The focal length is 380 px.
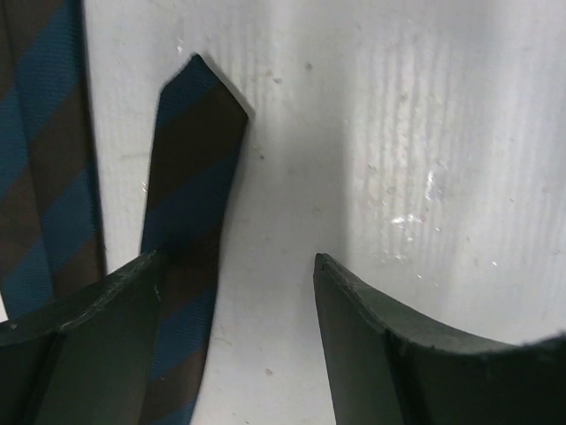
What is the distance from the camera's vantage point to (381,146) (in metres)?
0.137

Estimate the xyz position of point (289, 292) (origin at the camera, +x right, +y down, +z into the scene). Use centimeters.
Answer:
(0.3, 3.3, 15.8)

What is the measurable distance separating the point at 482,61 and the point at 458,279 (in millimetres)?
78

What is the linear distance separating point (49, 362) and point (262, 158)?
96mm

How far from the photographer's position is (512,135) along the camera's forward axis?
0.442ft

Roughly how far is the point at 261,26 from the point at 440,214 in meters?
0.092

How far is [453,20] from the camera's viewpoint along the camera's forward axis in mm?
124

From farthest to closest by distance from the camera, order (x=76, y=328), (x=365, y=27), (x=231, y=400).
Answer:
(x=231, y=400) → (x=365, y=27) → (x=76, y=328)

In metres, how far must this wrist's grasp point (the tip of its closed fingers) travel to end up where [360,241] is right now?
0.047

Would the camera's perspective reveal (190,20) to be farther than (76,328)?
Yes

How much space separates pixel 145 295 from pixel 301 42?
0.314ft

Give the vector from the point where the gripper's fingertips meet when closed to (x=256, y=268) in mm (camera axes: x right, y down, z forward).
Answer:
(7, 4, 6)

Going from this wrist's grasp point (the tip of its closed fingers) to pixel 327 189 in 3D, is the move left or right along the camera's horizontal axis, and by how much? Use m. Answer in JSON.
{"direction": "right", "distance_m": 0.034}

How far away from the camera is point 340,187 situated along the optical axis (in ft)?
0.468

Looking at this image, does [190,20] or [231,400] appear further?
[231,400]

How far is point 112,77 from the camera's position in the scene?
0.132 m

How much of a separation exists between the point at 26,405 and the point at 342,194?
0.371 feet

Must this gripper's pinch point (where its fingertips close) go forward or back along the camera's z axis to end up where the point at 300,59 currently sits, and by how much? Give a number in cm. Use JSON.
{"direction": "back", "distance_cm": 1.9}

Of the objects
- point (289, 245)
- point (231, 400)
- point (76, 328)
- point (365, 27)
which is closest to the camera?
point (76, 328)

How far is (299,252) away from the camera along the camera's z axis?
5.97 inches

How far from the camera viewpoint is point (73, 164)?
0.464 feet

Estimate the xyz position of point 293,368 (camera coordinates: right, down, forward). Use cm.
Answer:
(0.4, 7.0, 17.0)

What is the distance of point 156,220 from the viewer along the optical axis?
0.147 metres

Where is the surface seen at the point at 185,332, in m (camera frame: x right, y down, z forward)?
(-0.043, 0.052, 0.163)

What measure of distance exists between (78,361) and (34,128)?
0.105 metres

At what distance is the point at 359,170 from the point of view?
140 mm

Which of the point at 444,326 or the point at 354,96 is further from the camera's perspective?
the point at 354,96
